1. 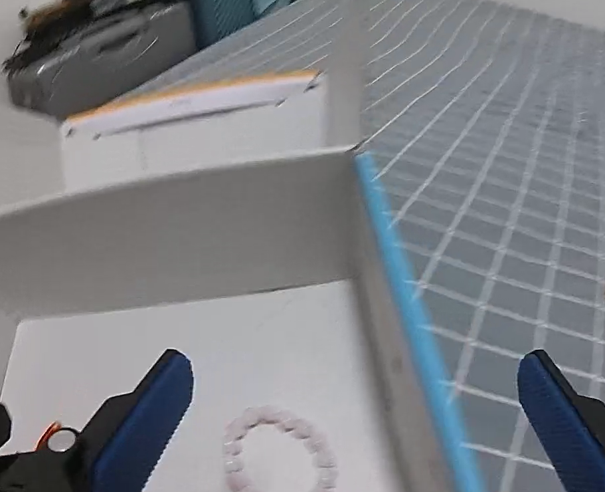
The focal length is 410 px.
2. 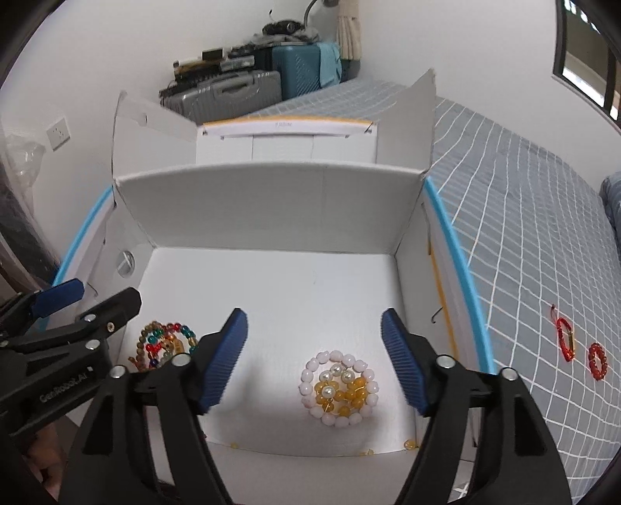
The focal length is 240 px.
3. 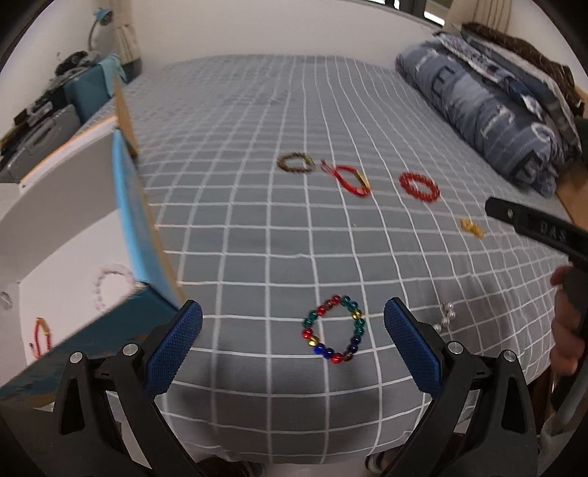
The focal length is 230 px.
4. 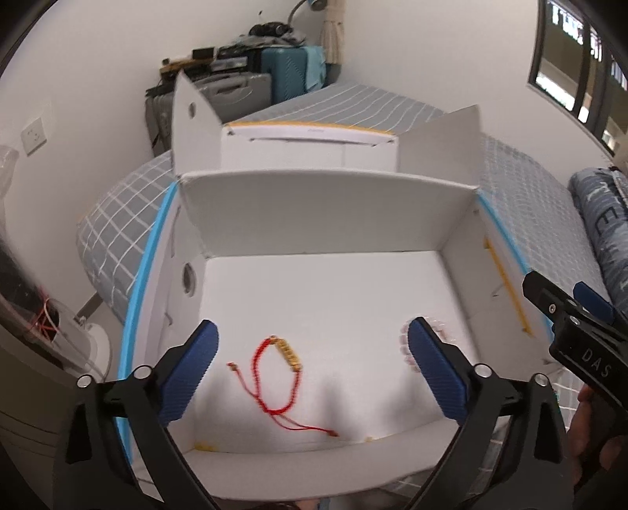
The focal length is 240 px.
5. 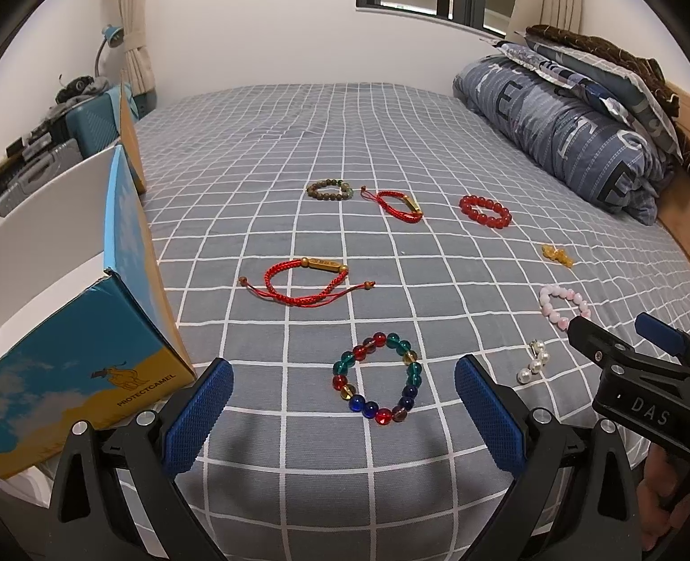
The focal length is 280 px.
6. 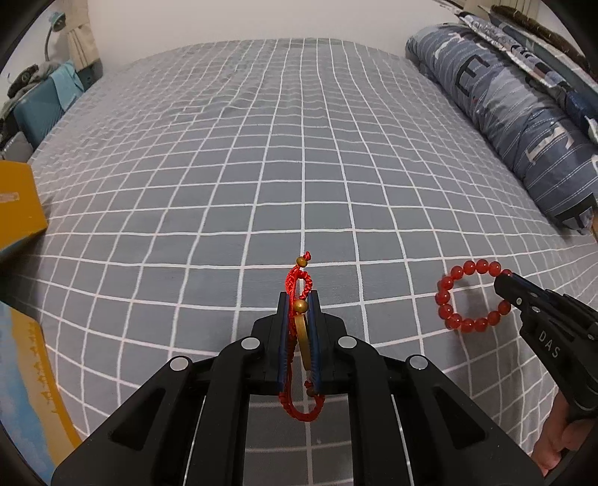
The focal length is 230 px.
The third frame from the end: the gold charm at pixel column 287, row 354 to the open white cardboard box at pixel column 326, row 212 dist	0.148 m
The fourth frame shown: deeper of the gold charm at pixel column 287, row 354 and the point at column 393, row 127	The point at column 393, row 127
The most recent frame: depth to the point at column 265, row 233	0.211 m
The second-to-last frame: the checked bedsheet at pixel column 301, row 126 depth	0.639 m
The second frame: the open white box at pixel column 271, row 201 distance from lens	0.225 m
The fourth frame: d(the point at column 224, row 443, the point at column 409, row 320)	0.236 m
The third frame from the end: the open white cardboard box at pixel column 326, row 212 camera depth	0.248 m
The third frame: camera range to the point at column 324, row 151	0.389 m
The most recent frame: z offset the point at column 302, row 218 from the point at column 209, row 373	0.162 m
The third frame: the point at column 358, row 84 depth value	0.724 m
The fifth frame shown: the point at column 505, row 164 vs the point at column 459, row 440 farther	The point at column 505, row 164
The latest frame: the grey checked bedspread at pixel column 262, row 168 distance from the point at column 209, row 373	0.246 m
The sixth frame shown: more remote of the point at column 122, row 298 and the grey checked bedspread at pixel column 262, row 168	The grey checked bedspread at pixel column 262, row 168
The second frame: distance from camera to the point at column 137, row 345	0.195 m
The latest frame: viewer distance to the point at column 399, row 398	0.057 m
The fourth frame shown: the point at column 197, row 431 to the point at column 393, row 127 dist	0.952 m
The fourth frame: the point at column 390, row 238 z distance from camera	0.294 m
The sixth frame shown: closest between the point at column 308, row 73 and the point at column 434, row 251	The point at column 434, row 251
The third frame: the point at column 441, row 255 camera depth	0.262 m
